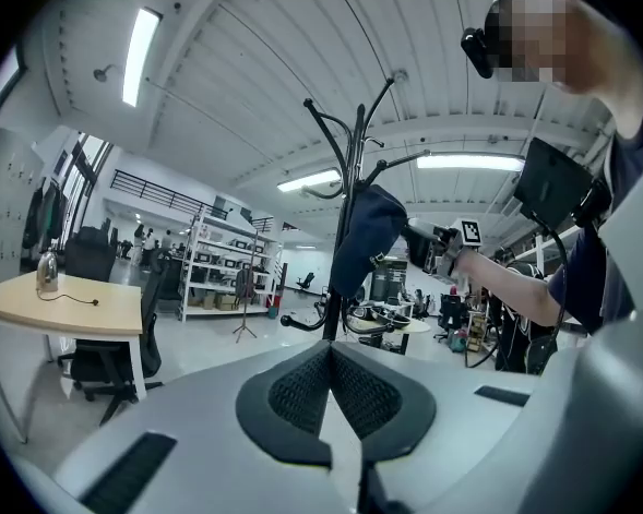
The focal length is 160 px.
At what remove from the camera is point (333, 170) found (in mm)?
1940

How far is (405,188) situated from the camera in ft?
8.200

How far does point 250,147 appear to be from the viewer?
2104 mm

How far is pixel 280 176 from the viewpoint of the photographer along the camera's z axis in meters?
2.787

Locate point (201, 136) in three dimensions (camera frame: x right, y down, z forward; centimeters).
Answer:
(-176.2, -176.0, 180.4)

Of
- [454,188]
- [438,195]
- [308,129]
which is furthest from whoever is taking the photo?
[438,195]

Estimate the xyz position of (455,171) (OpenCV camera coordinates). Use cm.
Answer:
(186.2, -121.0, 176.5)

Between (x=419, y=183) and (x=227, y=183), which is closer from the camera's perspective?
(x=419, y=183)

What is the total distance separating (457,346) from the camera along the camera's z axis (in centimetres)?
240.7

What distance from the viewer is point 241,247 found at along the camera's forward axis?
3.094 metres

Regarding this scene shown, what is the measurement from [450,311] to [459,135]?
3.493m

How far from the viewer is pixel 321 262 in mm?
5132

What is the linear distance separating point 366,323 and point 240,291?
1.704 metres

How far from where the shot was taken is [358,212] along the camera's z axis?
34.2 cm

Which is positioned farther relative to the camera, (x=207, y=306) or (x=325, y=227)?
(x=325, y=227)

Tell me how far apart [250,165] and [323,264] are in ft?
11.116

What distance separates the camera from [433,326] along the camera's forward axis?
3854 mm

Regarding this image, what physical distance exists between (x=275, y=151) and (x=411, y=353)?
3949 millimetres

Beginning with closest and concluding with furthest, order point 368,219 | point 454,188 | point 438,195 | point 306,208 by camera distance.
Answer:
point 368,219 < point 454,188 < point 438,195 < point 306,208

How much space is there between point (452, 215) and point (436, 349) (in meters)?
2.756

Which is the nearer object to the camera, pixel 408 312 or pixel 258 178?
pixel 258 178

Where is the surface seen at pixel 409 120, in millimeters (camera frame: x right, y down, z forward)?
(894, -1417, 1288)

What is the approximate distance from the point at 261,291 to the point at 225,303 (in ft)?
2.938
